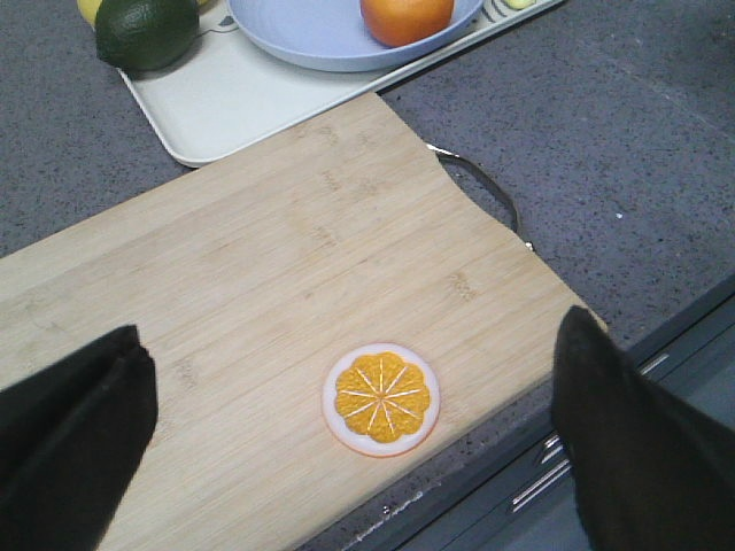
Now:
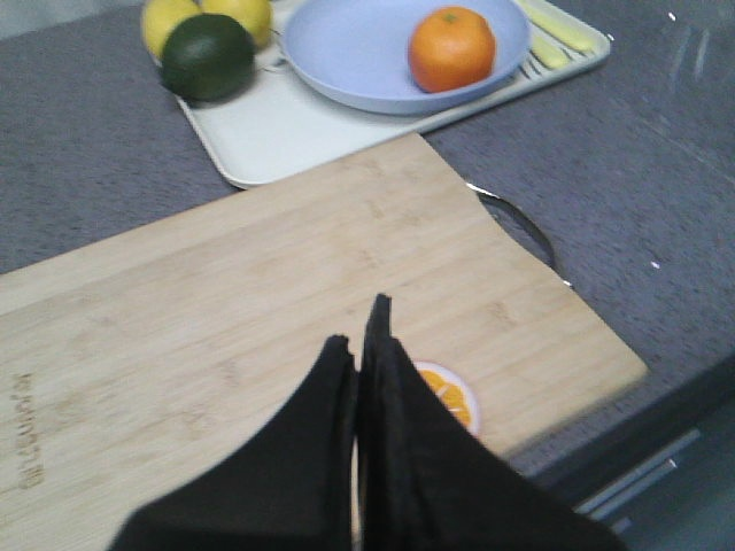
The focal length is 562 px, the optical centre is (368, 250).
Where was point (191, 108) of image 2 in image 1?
[133, 81]
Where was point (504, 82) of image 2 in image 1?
[466, 27]
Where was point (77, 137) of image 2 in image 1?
[16, 122]
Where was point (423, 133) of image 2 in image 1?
[380, 91]
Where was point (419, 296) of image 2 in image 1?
[378, 272]
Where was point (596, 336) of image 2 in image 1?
[559, 301]
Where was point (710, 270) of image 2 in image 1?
[677, 218]
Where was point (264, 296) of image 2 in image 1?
[219, 285]
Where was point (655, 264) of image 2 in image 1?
[619, 215]
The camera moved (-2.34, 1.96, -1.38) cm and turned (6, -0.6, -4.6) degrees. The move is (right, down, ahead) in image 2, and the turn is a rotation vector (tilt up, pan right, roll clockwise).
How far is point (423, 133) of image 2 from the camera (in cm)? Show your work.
Same point in image 1: (380, 91)
Lens distortion: small
Corrected for the turn = (380, 91) rotated by (-6, 0.6, 4.6) degrees = (396, 155)
Parallax in x = 396 - 423 = -27 px
Pixels from centre = 396 - 368 = 28 px
Depth = (focal length · move right - pixels from centre · move ahead) / parallax = (562 · (-2.34) - 28 · (-1.38)) / (-27) = (-1315.08 - (-38.64)) / (-27) = -1276.44 / (-27) = 47.3 cm
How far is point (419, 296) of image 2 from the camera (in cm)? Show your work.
Same point in image 1: (378, 272)
Lens distortion: small
Corrected for the turn = (378, 272) rotated by (-6, 0.6, 4.6) degrees = (380, 332)
Parallax in x = 380 - 419 = -39 px
Pixels from centre = 380 - 368 = 12 px
Depth = (focal length · move right - pixels from centre · move ahead) / parallax = (562 · (-2.34) - 12 · (-1.38)) / (-39) = (-1315.08 - (-16.56)) / (-39) = -1298.52 / (-39) = 33.3 cm
